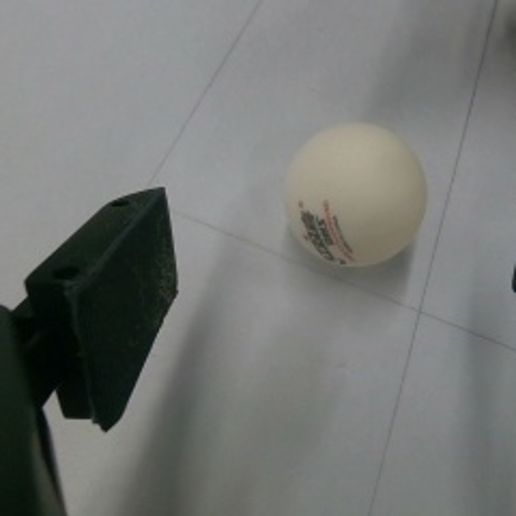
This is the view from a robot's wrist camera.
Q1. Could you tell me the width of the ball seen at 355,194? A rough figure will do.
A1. I'd put it at 37 millimeters.

